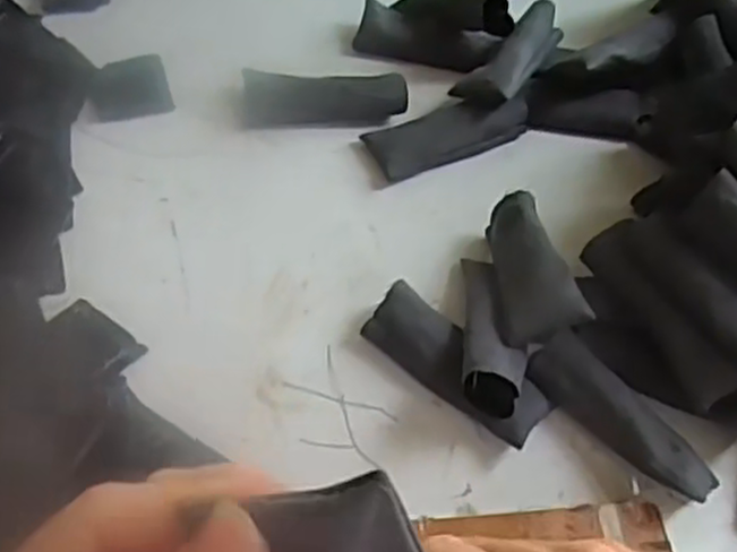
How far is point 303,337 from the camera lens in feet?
1.513

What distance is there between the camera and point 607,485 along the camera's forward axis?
42.0cm

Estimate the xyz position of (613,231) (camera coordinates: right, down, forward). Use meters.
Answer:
(0.131, -0.024, 0.449)

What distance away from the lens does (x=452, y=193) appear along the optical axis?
53.1cm

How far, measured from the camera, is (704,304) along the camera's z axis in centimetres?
42.2

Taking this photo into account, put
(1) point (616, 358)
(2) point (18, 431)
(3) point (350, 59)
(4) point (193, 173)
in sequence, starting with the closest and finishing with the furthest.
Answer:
(2) point (18, 431)
(1) point (616, 358)
(4) point (193, 173)
(3) point (350, 59)

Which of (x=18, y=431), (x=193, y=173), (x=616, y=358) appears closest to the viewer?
(x=18, y=431)

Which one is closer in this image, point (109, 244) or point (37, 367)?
point (37, 367)

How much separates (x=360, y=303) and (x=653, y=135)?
24.2 cm

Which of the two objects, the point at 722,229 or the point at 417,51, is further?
the point at 417,51

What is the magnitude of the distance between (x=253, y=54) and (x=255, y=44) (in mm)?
11

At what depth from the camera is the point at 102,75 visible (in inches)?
22.53

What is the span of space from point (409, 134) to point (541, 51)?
4.65 inches

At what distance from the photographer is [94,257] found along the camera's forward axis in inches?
18.96

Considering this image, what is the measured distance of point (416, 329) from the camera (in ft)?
1.472

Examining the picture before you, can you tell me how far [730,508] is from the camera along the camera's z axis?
1.362ft

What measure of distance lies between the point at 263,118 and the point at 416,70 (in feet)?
0.403

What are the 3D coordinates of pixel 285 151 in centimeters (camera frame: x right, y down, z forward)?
(-5.4, -8.1, 54.7)

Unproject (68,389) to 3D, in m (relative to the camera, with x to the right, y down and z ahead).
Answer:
(-0.150, 0.057, 0.422)

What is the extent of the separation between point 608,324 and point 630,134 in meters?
0.179

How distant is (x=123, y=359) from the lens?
440mm

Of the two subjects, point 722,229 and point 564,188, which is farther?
point 564,188

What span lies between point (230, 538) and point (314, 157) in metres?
0.407
